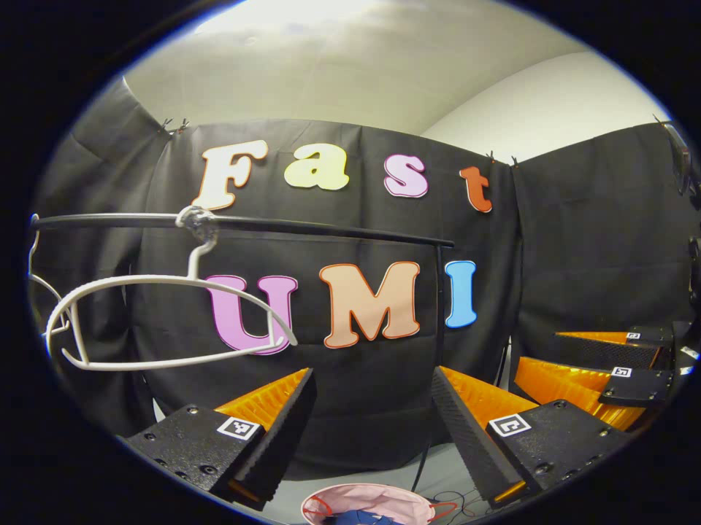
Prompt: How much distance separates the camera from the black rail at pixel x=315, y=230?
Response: ~11.5 inches.

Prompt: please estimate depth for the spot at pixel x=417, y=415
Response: ~27.5 inches.

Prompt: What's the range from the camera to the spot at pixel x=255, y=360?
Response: ~24.6 inches.

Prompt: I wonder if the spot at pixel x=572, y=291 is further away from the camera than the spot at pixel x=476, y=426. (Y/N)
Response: Y.

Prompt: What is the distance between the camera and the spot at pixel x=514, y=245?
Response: ~33.0 inches.

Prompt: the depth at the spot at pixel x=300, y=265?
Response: ~27.0 inches.

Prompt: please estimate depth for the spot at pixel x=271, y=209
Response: ~27.9 inches.

